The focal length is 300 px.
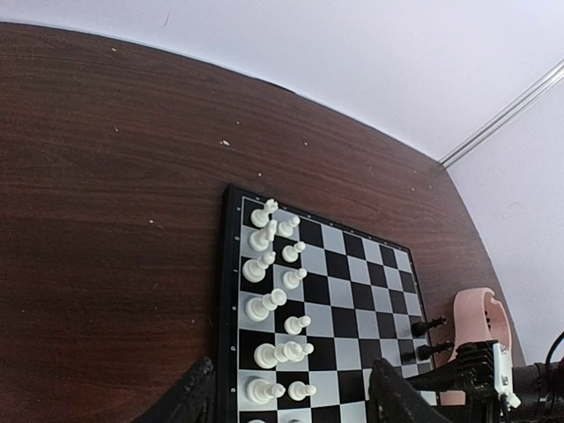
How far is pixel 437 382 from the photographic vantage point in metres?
0.233

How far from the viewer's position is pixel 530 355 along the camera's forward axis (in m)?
0.578

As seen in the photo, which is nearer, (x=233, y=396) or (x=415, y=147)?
(x=233, y=396)

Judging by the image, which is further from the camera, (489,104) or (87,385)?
(489,104)

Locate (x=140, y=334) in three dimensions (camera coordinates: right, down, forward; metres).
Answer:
(-0.107, 0.082, 0.183)

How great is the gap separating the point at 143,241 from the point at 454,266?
542 mm

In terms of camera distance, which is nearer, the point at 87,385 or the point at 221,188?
the point at 87,385

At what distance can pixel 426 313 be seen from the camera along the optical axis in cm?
39.1

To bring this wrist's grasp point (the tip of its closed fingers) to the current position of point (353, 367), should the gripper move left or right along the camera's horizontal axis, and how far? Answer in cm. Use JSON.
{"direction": "right", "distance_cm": 5.9}

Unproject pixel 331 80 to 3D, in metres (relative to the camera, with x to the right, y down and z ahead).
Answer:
(0.081, -0.270, 0.527)

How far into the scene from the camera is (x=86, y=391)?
0.141 metres

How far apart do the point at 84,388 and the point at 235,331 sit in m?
0.120

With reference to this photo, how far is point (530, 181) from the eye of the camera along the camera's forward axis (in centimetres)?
65.4

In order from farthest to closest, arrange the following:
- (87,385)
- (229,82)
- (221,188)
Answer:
(229,82) > (221,188) > (87,385)

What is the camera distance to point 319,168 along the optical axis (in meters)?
0.415

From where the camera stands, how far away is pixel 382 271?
1.145 ft

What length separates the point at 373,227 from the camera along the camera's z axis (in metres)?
0.416

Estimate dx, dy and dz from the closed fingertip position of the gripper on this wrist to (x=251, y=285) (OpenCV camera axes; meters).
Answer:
(-0.033, 0.001, 0.145)

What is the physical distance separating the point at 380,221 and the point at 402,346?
0.196 meters

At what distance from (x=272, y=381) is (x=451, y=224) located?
0.585 meters

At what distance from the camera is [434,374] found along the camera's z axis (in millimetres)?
239

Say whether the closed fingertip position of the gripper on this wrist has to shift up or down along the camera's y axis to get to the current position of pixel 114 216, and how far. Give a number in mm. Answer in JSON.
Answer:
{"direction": "up", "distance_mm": 56}

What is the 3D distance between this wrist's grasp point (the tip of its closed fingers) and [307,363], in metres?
0.151

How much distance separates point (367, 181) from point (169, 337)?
38.8cm

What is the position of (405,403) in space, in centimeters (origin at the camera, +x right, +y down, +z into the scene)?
(3.0, 4.7, 6.3)

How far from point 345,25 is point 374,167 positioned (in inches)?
10.36

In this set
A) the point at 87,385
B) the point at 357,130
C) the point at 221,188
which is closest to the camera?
the point at 87,385
